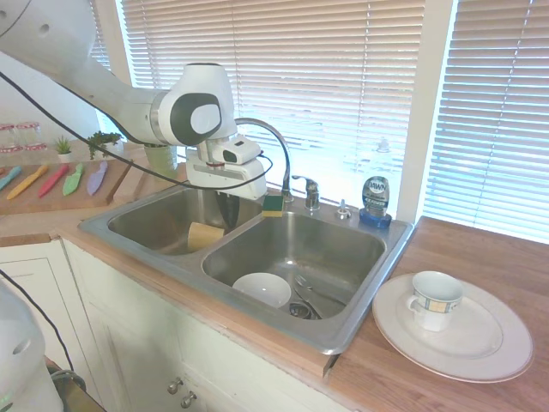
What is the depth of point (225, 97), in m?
0.614
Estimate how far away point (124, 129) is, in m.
0.595
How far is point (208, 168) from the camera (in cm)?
71.4
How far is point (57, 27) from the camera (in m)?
0.351
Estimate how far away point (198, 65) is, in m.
0.582
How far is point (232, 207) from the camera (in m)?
0.735
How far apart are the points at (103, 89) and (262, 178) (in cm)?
30.7
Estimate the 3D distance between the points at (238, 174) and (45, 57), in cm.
36.4
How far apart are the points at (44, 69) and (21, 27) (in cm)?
5.8
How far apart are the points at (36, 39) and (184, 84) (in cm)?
23.7
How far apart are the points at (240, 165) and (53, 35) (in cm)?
34.1
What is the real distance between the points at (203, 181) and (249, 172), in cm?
14.8
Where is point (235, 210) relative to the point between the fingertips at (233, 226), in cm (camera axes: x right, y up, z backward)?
0.7, 3.6, 3.0
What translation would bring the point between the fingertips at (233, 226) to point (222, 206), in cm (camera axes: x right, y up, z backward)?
-2.2, 4.6, 2.7
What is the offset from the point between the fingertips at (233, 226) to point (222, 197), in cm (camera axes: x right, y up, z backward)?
-1.9, 6.4, 4.1
